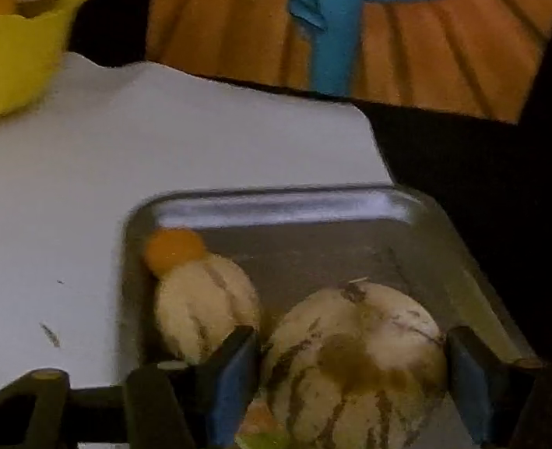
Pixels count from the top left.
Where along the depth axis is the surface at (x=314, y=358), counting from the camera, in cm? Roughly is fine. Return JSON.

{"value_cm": 14}

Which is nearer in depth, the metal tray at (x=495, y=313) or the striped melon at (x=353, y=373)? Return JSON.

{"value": "striped melon"}

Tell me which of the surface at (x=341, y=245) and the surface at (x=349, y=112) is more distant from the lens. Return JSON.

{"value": "surface at (x=349, y=112)"}

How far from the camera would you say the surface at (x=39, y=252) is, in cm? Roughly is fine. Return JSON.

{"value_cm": 32}

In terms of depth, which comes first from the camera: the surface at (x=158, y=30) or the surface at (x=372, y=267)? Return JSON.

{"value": "surface at (x=372, y=267)"}

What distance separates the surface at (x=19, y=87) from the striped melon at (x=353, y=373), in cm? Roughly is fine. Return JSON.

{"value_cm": 39}

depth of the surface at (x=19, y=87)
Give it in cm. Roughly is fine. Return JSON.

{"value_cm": 42}

